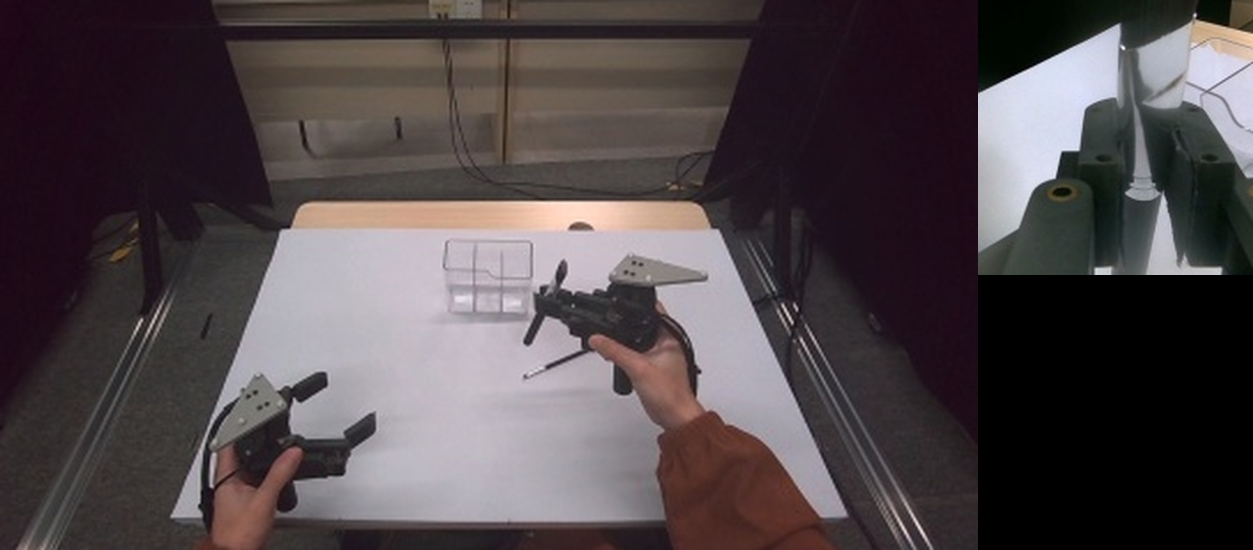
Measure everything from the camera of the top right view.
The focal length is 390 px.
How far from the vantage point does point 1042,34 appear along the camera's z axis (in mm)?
859

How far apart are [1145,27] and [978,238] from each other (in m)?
0.284

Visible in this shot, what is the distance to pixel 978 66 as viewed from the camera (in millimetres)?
783

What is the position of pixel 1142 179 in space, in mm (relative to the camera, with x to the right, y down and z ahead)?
(6, 10, 91)

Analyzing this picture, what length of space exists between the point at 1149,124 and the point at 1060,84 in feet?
1.351

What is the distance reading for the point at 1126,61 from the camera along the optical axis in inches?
3.19

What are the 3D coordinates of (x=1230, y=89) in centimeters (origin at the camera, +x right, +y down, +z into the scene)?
(7.7, -3.3, 25.8)

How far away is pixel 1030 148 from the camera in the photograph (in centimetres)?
39.3

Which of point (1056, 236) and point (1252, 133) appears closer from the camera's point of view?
point (1056, 236)

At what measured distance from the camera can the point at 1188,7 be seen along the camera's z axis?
73 millimetres

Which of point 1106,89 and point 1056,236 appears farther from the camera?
point 1106,89

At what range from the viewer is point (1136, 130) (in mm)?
87

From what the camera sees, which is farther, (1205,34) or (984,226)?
(1205,34)

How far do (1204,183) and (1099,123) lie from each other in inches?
1.19

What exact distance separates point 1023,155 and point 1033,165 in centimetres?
2.4

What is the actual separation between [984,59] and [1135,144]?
768 millimetres

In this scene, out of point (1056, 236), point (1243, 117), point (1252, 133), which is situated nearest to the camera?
point (1056, 236)

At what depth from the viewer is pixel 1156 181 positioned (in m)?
0.091

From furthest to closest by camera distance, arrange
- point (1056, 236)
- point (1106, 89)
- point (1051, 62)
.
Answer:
point (1051, 62)
point (1106, 89)
point (1056, 236)

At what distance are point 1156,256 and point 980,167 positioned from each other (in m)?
0.204

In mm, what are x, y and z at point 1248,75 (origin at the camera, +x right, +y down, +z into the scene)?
(91, -43, 262)

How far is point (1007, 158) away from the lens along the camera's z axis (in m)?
0.386

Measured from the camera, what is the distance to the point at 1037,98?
18.49 inches
